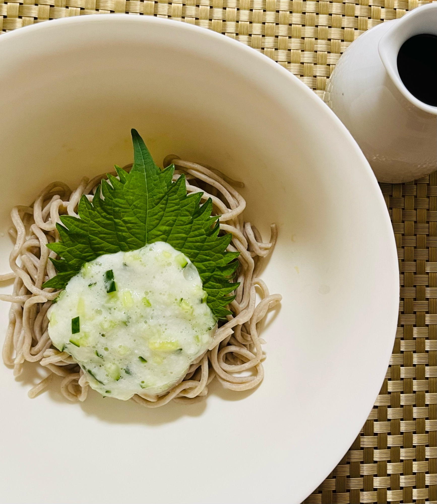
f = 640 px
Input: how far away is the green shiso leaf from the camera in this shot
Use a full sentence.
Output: The camera is separated from the green shiso leaf by 27.2 cm.
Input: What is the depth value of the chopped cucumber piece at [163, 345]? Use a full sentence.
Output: In camera coordinates, the chopped cucumber piece at [163, 345] has a depth of 26.5 cm.
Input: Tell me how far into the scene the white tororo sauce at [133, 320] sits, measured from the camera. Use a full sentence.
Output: The camera is separated from the white tororo sauce at [133, 320] by 26.5 cm.
